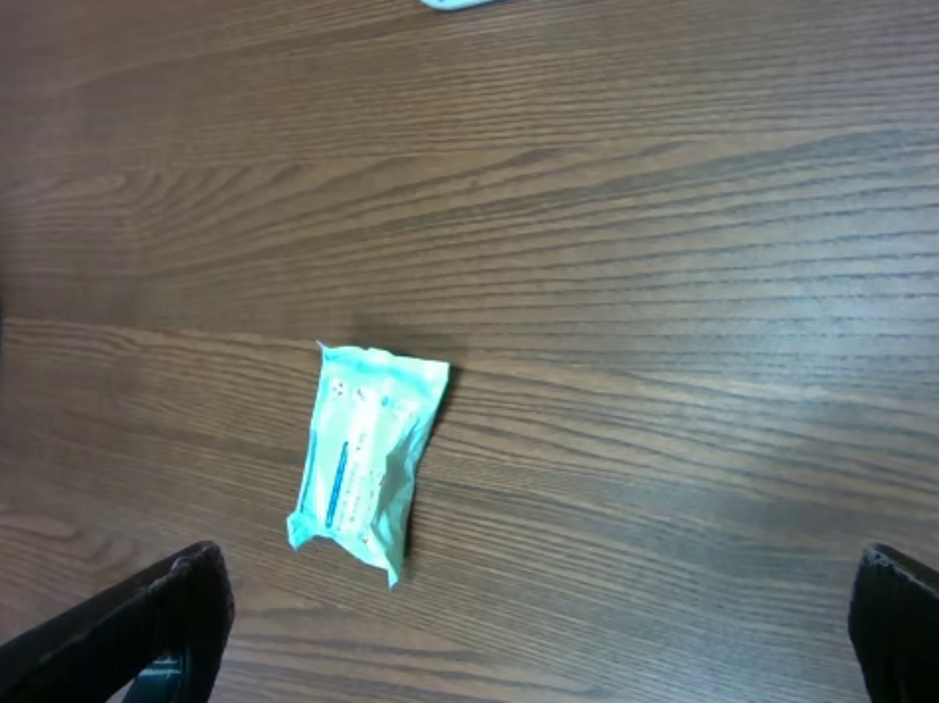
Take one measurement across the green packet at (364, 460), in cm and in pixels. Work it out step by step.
Real span ≈ 11.5 cm
Opposite edges: (346, 549), (387, 353)
Span in pixels = √((387 - 346)² + (549 - 353)²) = 200 px
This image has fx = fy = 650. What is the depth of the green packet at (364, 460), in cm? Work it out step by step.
Distance from the camera = focal length × real span / span in pixels = 650 × 11.5 / 200 = 37.4 cm
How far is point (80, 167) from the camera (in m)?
0.538
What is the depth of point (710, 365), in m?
0.316
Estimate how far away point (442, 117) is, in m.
0.391
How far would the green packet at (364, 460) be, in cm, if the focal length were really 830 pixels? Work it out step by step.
Distance from the camera = focal length × real span / span in pixels = 830 × 11.5 / 200 = 47.7 cm
